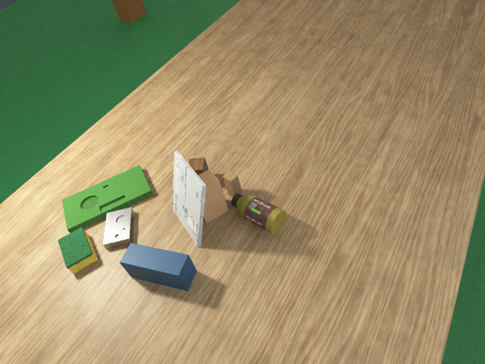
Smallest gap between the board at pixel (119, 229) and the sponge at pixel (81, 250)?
2.4 cm
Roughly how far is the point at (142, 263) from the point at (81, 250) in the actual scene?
18.1 cm
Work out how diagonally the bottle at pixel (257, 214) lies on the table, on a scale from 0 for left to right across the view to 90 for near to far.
39°
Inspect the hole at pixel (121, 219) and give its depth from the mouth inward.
0.3 cm
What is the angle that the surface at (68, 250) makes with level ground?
0°
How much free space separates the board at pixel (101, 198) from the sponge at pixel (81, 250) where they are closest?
2.4 cm
